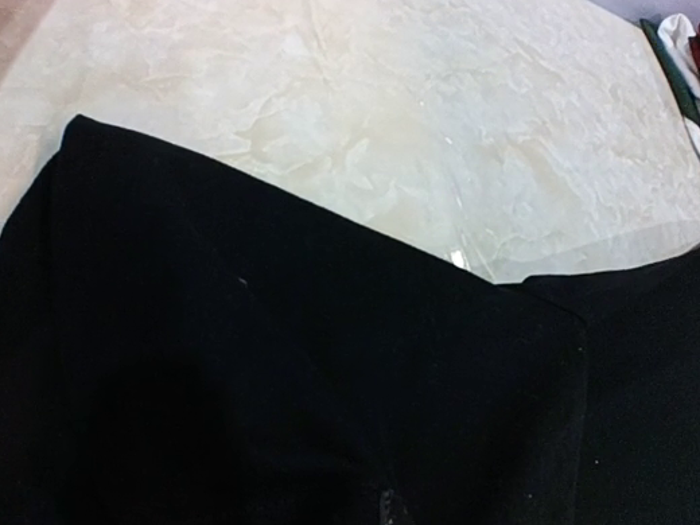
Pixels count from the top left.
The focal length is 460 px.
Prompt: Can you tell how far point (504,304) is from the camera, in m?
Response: 0.206 metres

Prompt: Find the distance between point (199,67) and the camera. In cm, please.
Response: 18.9 centimetres

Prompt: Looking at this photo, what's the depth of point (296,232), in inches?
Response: 7.1 inches

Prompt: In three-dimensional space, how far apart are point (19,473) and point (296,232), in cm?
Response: 13.7 centimetres

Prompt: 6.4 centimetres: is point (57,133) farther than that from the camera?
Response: Yes

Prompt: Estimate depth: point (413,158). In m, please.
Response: 0.217 metres

